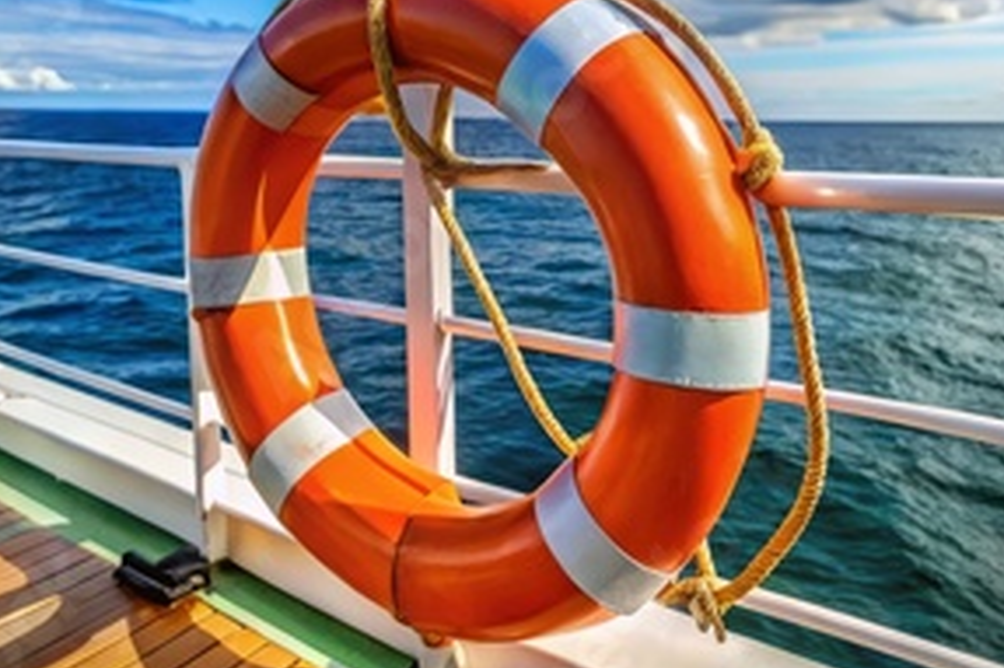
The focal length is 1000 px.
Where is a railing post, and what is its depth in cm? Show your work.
Pixel: (204, 410)
Endpoints: (183, 162), (215, 561)
Apparent size = sqrt((215 - 183)**2 + (561 - 162)**2) = 400 px
True size ~ 78.2 cm
Distance from the camera = focal length * true size / apparent size = 1000 * 78.2 / 400 = 195.5 cm
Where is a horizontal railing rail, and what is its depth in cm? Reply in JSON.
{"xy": [71, 264], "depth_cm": 210.9}
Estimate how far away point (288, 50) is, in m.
1.52
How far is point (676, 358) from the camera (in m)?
1.23
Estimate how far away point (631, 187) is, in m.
1.25
